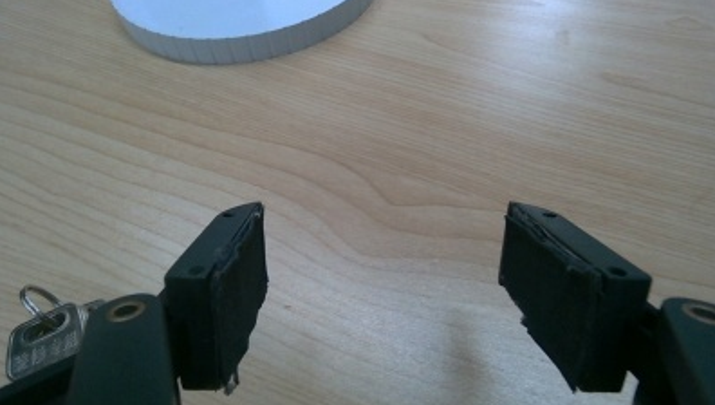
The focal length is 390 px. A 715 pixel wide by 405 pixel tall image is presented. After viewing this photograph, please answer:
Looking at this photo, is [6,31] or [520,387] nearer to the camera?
[520,387]

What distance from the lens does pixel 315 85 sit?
19.7 cm

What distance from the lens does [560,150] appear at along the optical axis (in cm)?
16.8

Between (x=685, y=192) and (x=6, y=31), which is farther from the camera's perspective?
(x=6, y=31)

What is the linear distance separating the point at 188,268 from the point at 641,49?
0.237m

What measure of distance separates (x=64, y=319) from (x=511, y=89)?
0.204m

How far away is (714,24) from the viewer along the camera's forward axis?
21.0cm

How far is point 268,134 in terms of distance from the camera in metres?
0.180

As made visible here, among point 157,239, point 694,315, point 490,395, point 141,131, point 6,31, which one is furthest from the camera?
point 6,31

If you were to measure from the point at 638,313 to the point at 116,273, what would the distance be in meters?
0.159

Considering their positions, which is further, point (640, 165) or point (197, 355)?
point (640, 165)

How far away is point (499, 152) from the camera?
16.9cm

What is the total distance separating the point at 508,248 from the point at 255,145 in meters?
0.123

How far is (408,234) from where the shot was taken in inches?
5.88

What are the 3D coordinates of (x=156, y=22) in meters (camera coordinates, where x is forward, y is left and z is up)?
(0.209, 0.109, 0.097)

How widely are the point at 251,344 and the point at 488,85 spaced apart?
0.513 feet

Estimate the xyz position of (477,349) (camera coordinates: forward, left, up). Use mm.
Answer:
(126, -38, -47)

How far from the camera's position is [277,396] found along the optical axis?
0.393 ft

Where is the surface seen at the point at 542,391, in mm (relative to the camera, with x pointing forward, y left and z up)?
(118, -56, -57)

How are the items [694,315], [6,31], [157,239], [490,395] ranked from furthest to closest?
[6,31], [157,239], [490,395], [694,315]

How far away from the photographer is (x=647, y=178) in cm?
15.9

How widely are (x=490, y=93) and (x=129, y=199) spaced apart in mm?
170

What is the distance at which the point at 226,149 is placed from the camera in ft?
0.580
